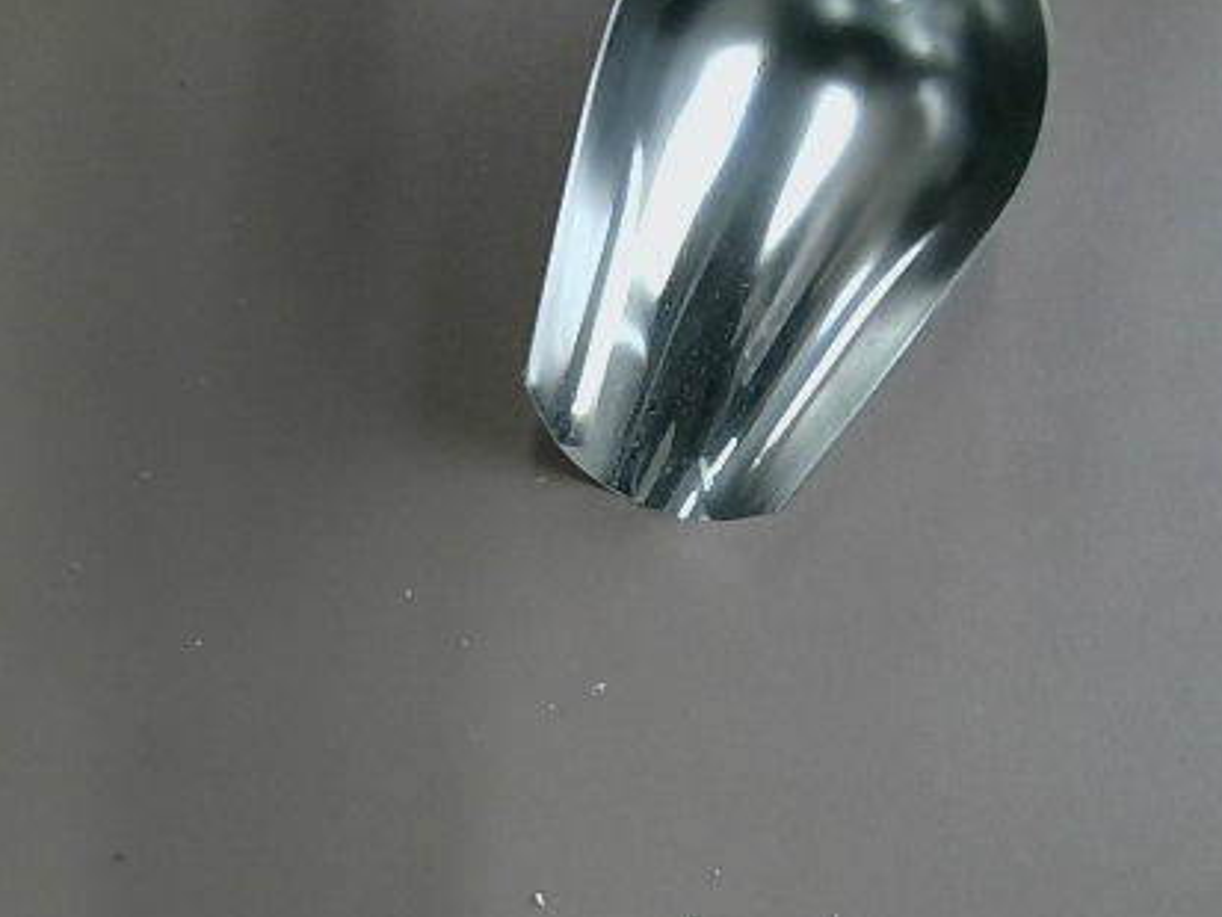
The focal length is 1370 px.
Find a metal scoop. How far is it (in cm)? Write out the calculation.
Pixel: (821, 96)
Edges: (574, 153), (973, 253)
Span in the image = √((973 − 574)² + (253 − 153)²) = 411 px
Real span ≈ 9.4 cm
Depth = focal length × real span / span in the image = 1370 × 9.4 / 411 = 31.3 cm
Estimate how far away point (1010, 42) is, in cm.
30.0
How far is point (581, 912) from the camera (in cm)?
34.4
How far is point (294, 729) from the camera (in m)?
0.344
